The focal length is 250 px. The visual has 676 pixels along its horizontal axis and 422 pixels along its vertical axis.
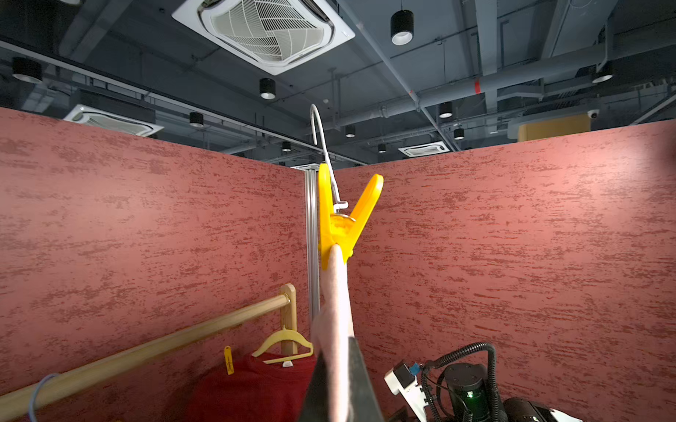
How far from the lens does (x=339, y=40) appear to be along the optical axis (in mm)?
2009

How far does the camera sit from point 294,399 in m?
0.62

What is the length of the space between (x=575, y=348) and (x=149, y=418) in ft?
3.33

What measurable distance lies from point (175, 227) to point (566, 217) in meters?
0.97

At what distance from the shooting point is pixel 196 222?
0.64 m

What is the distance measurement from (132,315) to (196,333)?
0.581 feet

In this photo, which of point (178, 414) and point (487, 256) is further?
point (487, 256)

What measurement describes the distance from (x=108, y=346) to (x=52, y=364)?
7.3 centimetres

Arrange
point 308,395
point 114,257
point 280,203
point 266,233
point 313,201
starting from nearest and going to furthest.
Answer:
point 308,395, point 114,257, point 266,233, point 280,203, point 313,201

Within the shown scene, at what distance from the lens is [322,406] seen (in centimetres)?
6.4

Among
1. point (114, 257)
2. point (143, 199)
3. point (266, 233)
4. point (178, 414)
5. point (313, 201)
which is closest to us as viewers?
point (114, 257)

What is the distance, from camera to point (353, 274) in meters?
0.95

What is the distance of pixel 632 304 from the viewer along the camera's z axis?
1.861ft

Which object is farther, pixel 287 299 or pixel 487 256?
pixel 487 256

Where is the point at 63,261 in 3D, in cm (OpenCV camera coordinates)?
(-48.4, 8.4, 43.6)

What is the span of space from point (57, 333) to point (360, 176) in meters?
0.82

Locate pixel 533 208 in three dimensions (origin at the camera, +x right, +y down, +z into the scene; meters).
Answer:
(0.521, -0.006, 0.660)

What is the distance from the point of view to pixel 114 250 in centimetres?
49.5

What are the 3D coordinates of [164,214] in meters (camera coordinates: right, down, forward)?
(-0.400, 0.007, 0.574)

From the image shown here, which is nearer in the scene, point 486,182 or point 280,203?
point 486,182

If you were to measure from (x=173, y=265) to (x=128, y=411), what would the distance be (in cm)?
28.0

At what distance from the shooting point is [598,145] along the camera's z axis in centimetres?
59.3

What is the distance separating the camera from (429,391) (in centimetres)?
43.3
